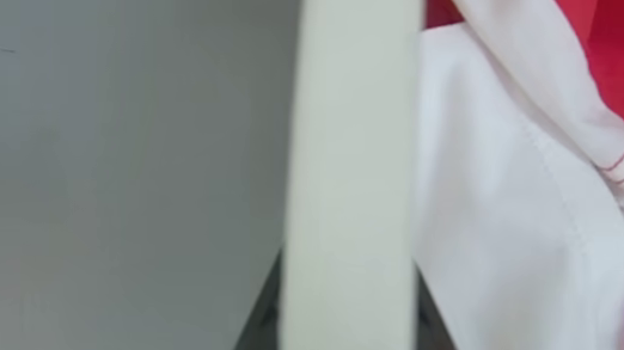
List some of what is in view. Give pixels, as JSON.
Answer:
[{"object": "handle", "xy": [352, 215]}]

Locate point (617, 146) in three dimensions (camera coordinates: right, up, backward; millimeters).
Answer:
(81, 8, -155)

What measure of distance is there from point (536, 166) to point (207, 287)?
15.3cm

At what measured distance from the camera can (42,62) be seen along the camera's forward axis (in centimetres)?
26.6

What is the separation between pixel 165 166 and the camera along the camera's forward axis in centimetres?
26.7

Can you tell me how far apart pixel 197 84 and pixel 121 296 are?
0.104 meters

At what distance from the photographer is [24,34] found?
0.264 meters

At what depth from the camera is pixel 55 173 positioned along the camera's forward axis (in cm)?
26.7

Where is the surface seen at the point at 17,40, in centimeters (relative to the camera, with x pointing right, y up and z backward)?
(-13.0, 6.0, -26.3)

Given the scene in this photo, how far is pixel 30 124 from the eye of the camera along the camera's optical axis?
0.264m

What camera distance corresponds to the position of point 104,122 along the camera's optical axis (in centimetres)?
27.2

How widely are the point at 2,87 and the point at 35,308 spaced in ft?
0.327

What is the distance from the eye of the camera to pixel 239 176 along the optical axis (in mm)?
242

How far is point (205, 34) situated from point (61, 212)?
0.103 meters

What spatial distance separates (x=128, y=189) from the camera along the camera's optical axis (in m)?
0.273
